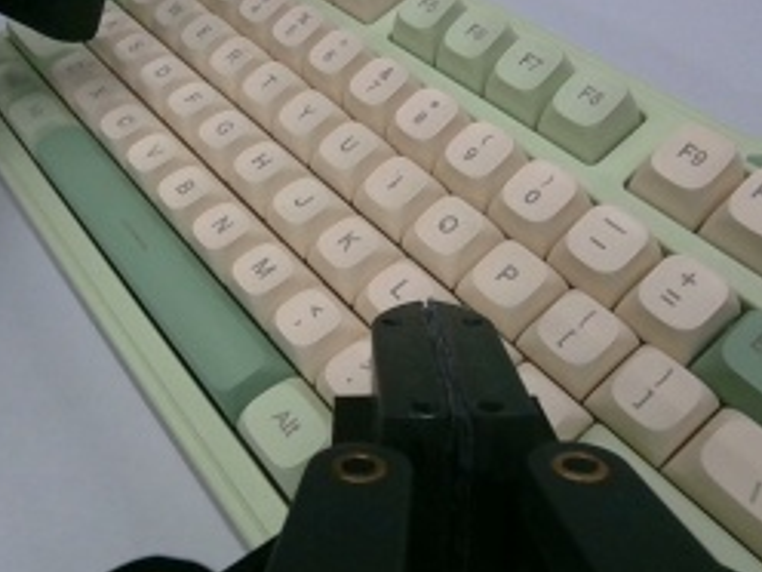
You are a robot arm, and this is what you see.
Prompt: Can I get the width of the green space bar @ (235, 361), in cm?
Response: approx. 1.8 centimeters

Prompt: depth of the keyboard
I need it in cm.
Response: approx. 17.3 centimeters

